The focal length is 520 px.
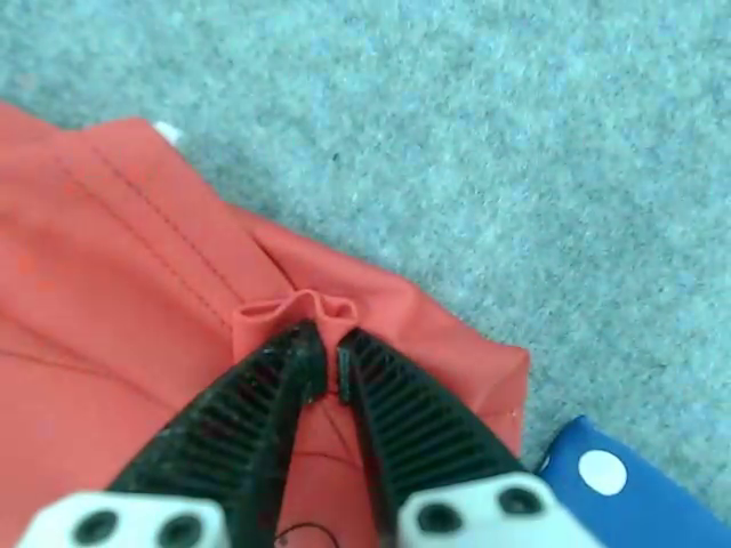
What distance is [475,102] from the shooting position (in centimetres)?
12.7

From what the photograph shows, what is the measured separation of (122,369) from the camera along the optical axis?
11.0cm

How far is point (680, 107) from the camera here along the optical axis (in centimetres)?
14.2

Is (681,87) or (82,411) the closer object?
(82,411)

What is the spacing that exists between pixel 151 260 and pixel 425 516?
0.237 ft

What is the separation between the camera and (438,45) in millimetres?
123

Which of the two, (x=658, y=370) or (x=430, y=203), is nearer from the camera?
(x=430, y=203)

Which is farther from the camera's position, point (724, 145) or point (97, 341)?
point (724, 145)

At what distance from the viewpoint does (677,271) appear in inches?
5.83

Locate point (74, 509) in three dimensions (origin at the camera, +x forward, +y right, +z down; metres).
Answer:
(0.073, -0.040, 0.034)

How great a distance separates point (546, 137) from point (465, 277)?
0.042 m

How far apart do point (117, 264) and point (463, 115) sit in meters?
0.086

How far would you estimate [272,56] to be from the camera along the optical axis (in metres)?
0.115

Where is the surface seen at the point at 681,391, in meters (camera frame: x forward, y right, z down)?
(0.154, 0.095, 0.036)

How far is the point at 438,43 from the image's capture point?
0.123 meters

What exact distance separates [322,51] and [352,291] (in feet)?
0.179

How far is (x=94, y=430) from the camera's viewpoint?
0.360ft

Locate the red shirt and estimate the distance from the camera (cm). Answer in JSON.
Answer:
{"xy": [115, 320], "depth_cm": 10.8}
